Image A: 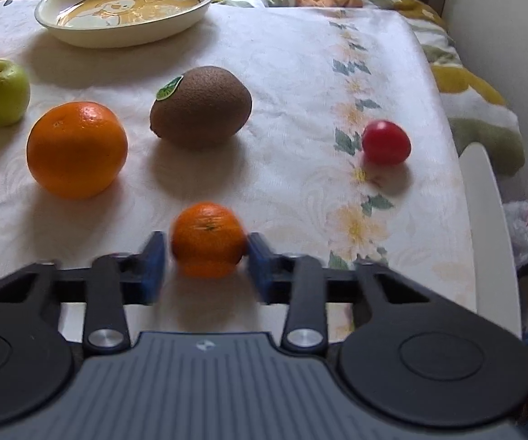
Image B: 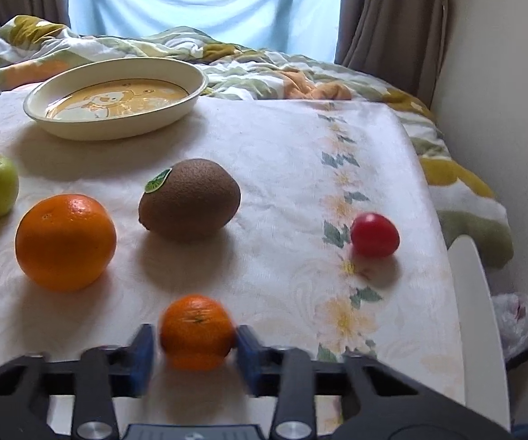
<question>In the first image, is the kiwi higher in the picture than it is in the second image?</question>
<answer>yes</answer>
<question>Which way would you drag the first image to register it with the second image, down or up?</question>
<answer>down</answer>
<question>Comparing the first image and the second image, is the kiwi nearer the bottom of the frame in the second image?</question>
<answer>yes</answer>
